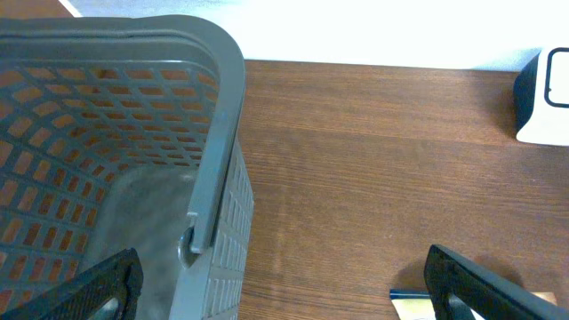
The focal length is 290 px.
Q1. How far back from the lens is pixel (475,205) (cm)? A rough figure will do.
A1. 42

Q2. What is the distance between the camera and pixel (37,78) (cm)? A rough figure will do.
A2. 31

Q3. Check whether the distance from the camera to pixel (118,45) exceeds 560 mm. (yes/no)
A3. No

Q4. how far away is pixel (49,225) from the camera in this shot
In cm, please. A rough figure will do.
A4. 38

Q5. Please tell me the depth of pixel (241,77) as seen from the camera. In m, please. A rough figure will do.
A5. 0.22

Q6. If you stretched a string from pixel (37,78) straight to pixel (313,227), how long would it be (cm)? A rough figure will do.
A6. 39

